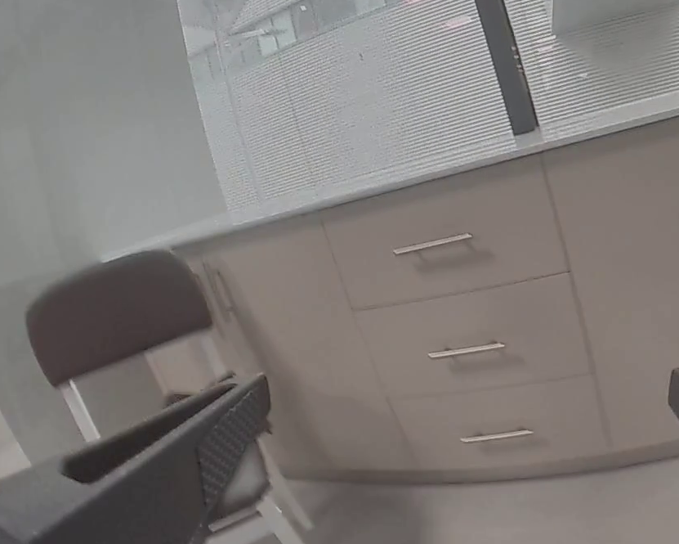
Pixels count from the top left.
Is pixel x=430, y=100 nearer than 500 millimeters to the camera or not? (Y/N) N
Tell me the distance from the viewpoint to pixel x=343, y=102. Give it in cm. The depth is 128.5 centimeters.
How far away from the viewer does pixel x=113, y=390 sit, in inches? 48.7 inches, roughly.
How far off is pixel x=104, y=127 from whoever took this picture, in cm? It's roughly 127.1 centimeters from the lens.
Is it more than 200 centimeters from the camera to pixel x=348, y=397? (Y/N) N
